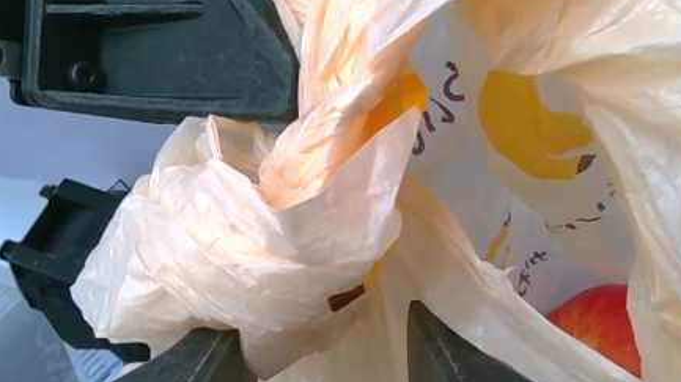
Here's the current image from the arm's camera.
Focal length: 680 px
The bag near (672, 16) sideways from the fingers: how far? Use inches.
2.2in to the right.

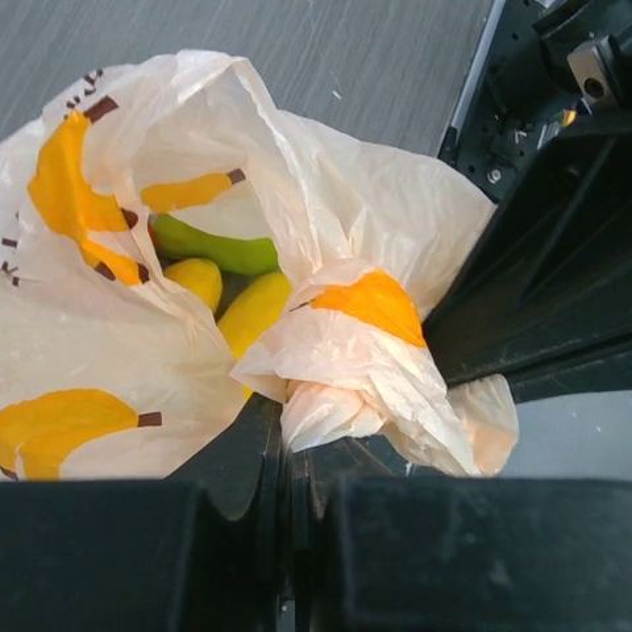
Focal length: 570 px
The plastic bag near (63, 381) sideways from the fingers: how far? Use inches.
2.5in to the left.

